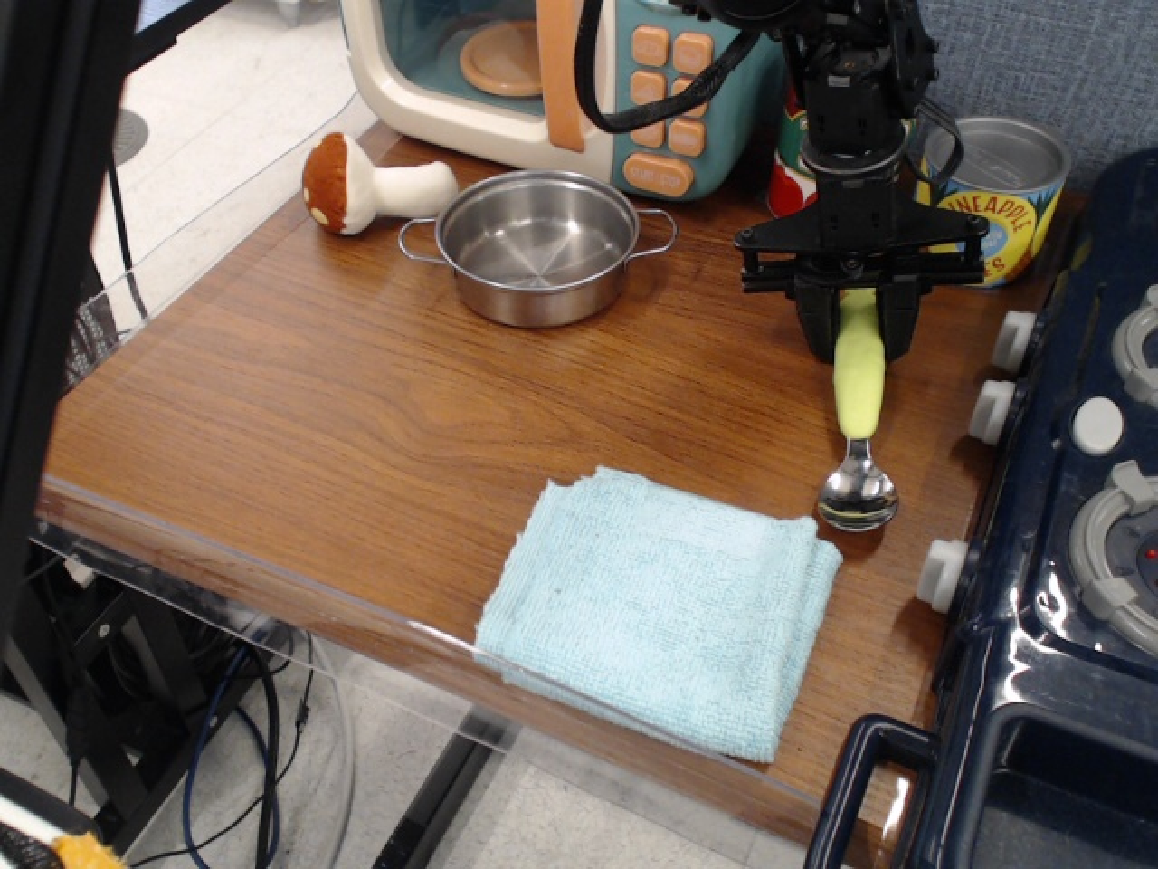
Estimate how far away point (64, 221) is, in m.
0.158
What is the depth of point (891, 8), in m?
0.372
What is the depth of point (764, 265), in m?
0.492
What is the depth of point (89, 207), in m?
0.161
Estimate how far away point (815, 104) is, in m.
0.416
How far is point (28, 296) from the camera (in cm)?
15.8
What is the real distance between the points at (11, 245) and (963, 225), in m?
0.388
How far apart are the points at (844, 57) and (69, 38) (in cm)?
32.6
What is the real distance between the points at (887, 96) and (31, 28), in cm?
33.5
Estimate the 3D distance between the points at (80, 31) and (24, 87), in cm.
1.1
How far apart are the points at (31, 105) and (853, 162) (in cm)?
33.6
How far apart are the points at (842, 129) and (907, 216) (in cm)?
6.5
